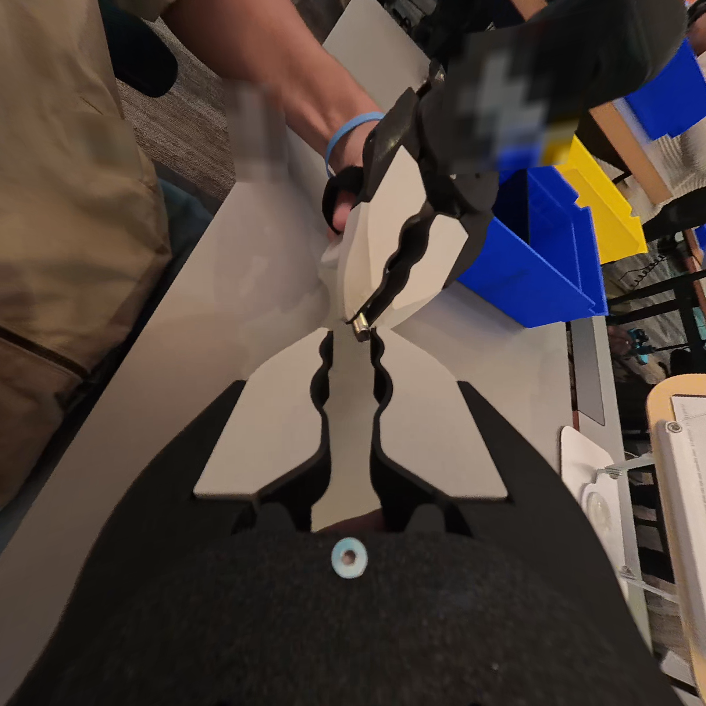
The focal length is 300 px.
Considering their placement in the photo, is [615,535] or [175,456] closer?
[175,456]

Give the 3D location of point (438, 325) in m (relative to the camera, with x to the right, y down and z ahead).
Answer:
(0.108, -0.034, 0.373)

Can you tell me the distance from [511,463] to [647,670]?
3.4 centimetres

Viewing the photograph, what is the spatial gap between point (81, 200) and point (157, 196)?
8.7 centimetres

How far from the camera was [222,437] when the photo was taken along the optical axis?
75mm

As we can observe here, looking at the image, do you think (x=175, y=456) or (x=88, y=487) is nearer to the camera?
(x=175, y=456)

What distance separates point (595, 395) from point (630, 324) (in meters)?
3.298

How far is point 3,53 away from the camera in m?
0.153

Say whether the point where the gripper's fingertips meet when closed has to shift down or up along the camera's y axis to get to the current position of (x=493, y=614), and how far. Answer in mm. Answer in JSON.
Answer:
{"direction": "down", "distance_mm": 48}

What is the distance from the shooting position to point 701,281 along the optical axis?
191.6 centimetres

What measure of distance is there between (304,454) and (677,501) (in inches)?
17.08

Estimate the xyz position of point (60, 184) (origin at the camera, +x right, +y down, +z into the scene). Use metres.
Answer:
(-0.201, -0.116, 0.203)

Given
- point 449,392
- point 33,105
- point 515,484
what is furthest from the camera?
point 33,105

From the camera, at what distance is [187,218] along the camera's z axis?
1.259 feet

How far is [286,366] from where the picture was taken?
101mm

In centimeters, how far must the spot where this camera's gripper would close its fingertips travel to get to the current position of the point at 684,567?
41.0

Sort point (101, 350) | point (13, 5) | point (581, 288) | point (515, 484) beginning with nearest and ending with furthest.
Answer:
1. point (515, 484)
2. point (13, 5)
3. point (101, 350)
4. point (581, 288)

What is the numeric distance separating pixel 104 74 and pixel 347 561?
345mm

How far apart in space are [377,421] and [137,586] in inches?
2.21

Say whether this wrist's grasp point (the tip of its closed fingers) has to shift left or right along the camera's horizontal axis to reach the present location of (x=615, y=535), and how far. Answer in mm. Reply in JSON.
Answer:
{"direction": "right", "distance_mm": 400}

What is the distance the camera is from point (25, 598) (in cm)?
15.0

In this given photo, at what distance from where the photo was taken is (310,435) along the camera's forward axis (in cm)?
7.6

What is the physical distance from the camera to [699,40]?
0.737 meters

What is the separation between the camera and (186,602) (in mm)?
44

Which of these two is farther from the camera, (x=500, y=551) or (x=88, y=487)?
(x=88, y=487)

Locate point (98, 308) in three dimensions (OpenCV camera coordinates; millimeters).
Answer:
(-219, -38, 255)

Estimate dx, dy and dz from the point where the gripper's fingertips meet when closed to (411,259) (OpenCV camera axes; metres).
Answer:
(0.032, -0.041, 0.017)
